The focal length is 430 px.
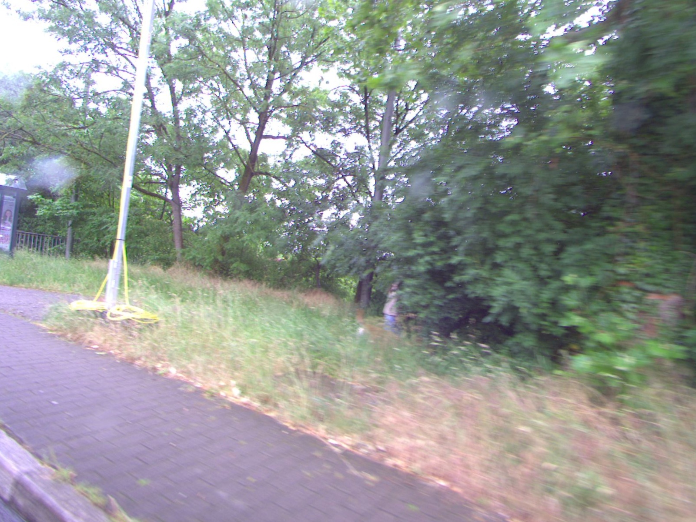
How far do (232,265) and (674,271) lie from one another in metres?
15.5

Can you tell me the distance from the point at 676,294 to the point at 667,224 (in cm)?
60

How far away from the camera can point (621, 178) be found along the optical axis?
3.98m

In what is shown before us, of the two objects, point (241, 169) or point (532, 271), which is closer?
point (532, 271)

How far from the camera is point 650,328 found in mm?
3645

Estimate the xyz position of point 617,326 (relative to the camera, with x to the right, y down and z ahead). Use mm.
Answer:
(2315, 535, 3547)

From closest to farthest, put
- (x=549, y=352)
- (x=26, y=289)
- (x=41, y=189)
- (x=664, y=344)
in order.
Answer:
(x=664, y=344) → (x=549, y=352) → (x=26, y=289) → (x=41, y=189)

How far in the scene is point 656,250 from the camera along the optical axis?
12.1 feet

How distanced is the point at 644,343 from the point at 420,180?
2.54 m

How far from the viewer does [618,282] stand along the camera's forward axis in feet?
12.6

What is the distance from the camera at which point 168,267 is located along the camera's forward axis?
15888 mm

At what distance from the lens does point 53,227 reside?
20.9 metres

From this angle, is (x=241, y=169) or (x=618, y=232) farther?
(x=241, y=169)

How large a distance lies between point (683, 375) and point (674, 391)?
0.29m

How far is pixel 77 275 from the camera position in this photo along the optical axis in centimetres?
1157

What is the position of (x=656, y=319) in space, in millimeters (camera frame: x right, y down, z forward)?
(2736, 496, 3658)

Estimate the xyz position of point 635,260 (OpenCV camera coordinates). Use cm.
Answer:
(263, 0, 379)

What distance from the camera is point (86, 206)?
1847cm

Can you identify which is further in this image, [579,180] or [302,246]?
[302,246]

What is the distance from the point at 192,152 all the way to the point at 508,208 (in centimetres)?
1052

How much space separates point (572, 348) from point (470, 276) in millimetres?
1319

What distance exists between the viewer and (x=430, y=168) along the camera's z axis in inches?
181

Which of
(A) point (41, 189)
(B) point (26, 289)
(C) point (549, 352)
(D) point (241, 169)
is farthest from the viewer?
(A) point (41, 189)
